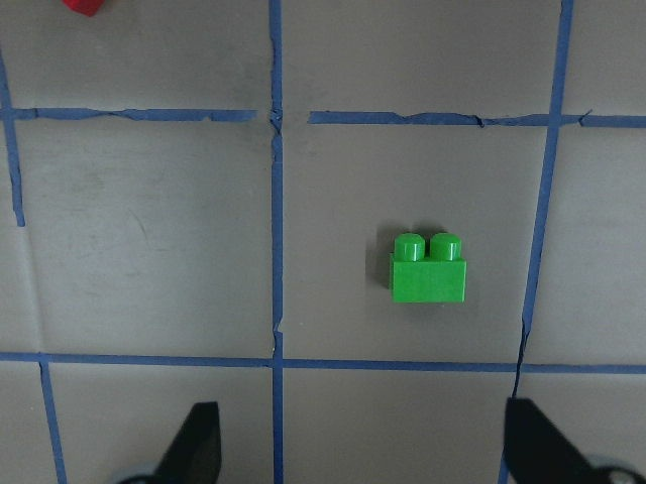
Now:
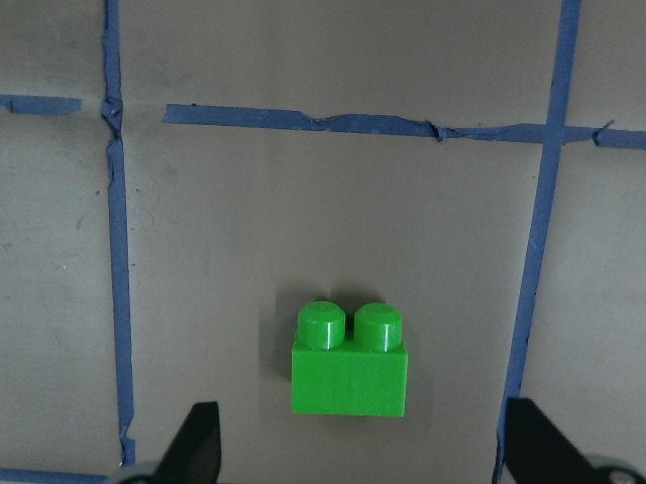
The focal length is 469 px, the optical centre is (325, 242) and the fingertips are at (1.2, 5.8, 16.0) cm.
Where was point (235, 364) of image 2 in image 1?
[350, 278]
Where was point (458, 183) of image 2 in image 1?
[494, 153]
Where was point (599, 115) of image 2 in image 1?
[582, 106]
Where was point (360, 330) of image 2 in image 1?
[435, 248]
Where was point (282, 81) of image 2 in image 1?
[383, 93]
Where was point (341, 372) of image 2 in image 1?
[424, 274]
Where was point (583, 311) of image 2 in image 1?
[576, 233]
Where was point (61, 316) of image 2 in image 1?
[237, 251]
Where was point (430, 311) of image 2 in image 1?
[477, 236]
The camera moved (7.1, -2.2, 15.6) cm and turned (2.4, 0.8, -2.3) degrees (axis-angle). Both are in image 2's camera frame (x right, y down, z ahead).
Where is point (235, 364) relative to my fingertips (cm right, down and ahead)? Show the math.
Match in image 1: (350, 278)
Lens distortion: small
Without the rotation = (350, 278) rotated by (-2.4, -0.8, 2.3) degrees = (342, 299)
Disparity in x = 342 - 235 = 107 px
Pixels from centre = 342 - 325 = 17 px
Depth = (focal length × move right - pixels from centre × move ahead) / disparity = (469 × 7.1 - 17 × 15.6) / 107 = (3329.9 - 265.2) / 107 = 3064.7 / 107 = 28.6 cm
Right of the camera = (x - centre x) × depth / focal length = (235 - 325) × 28.6 / 469 = -5.5 cm
Down from the camera = (y - centre y) × depth / focal length = (364 - 242) × 28.6 / 469 = 7.4 cm
From the fingertips = (right, down, depth) - fingertips = (-5.5, 7.4, 28.6) - (1.2, 5.8, 16.0) = (-6.7, 1.6, 12.6) cm
Between the fingers? no
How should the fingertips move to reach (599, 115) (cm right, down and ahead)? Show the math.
Match in image 1: (582, 106)
Lens distortion: small
Without the rotation = (582, 106) rotated by (-2.4, -0.8, 2.3) degrees = (576, 138)
Disparity in x = 576 - 599 = -23 px
Pixels from centre = 576 - 325 = 251 px
Depth = (focal length × move right - pixels from centre × move ahead) / disparity = (469 × 7.1 - 251 × 15.6) / (-23) = (3329.9 - 3915.6) / (-23) = -585.7 / (-23) = 25.5 cm
Right of the camera = (x - centre x) × depth / focal length = (599 - 325) × 25.5 / 469 = 14.9 cm
Down from the camera = (y - centre y) × depth / focal length = (115 - 242) × 25.5 / 469 = -6.9 cm
From the fingertips = (right, down, depth) - fingertips = (14.9, -6.9, 25.5) - (1.2, 5.8, 16.0) = (13.7, -12.7, 9.5) cm
Between the fingers? no
